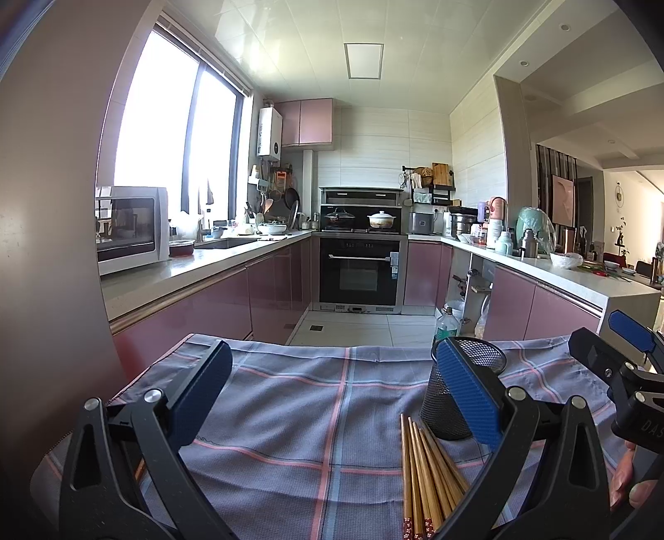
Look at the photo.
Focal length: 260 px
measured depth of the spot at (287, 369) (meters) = 0.36
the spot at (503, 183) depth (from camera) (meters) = 1.52
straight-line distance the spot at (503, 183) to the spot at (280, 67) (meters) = 2.06
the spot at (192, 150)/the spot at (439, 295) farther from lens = spot at (439, 295)
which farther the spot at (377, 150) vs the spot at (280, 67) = spot at (377, 150)
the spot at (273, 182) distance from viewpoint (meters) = 2.61
